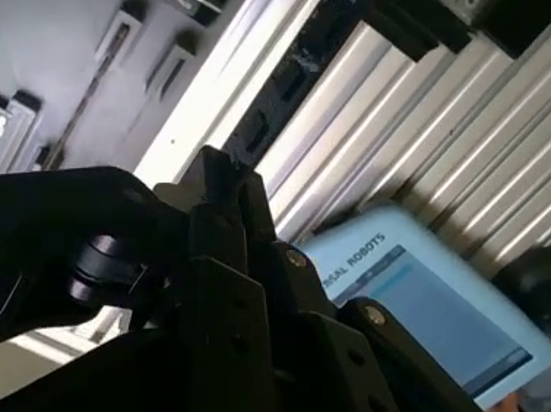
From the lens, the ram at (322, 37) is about 13.8 cm away.
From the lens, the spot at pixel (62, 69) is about 33.8 cm away.
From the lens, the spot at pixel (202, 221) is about 11.5 cm away.
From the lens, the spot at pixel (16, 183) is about 9.3 cm away.
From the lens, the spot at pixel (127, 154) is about 37.0 cm away.
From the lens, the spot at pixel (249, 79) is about 36.7 cm away.
